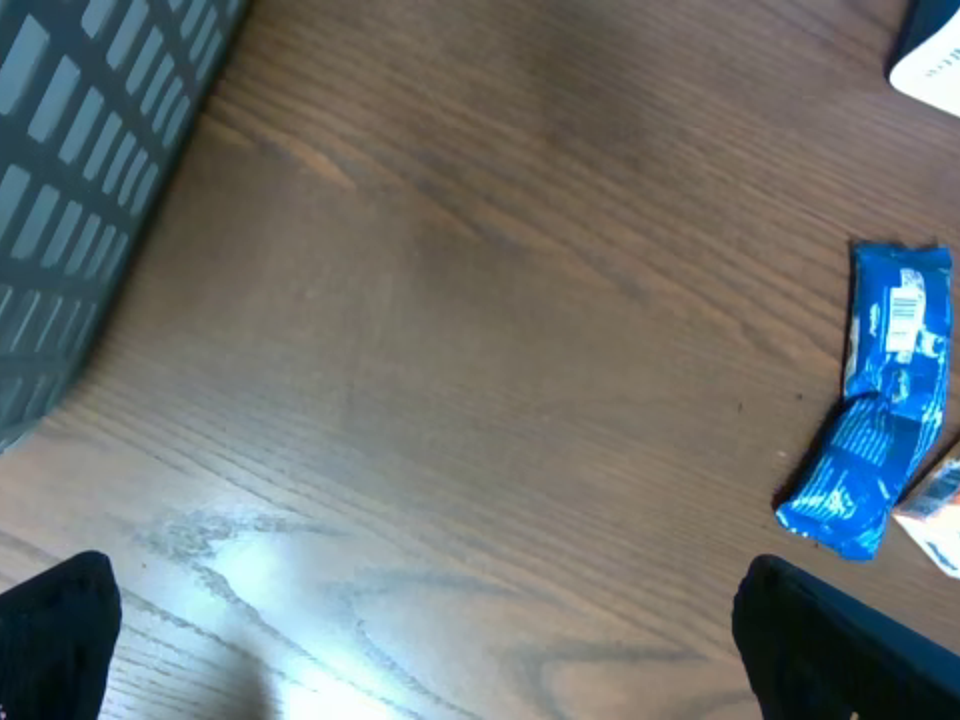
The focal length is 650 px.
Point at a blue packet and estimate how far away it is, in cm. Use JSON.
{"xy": [887, 427], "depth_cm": 37.0}
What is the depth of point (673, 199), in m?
0.384
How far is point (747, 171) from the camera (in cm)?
38.8
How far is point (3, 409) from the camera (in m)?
0.271
